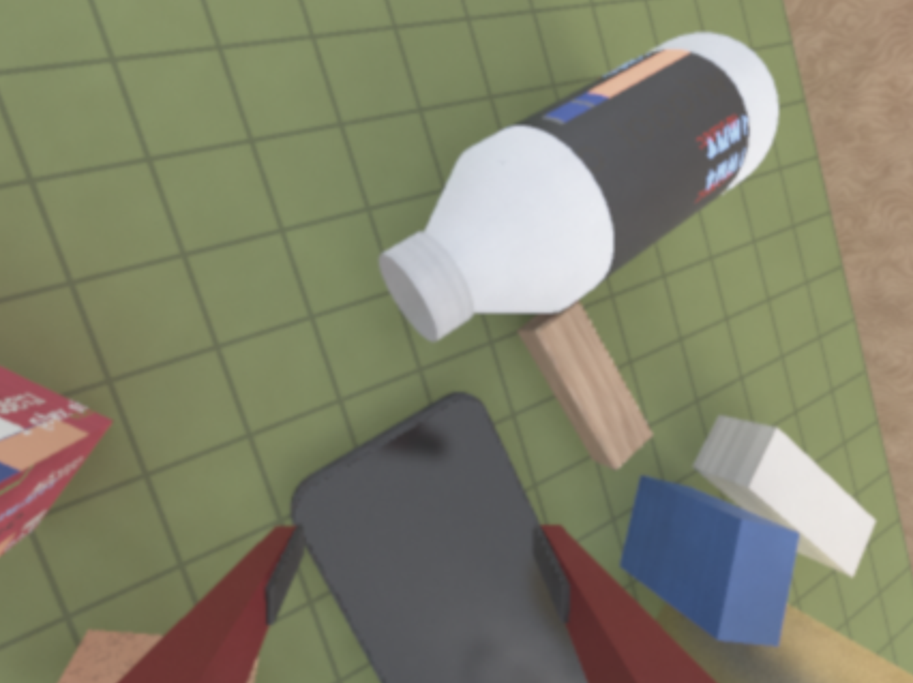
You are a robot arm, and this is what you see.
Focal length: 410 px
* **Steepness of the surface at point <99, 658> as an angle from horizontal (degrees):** 71
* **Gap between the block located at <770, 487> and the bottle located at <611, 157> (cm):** 10.1
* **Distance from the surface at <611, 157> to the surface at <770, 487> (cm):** 16.0
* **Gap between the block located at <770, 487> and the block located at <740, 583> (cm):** 0.8
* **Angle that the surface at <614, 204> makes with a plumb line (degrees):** 79
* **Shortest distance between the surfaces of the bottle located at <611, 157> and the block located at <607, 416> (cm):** 1.0
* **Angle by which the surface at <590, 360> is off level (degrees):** 0
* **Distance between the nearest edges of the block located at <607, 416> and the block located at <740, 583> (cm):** 2.2
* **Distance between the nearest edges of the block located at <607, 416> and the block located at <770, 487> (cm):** 4.4
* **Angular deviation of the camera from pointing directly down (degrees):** 22
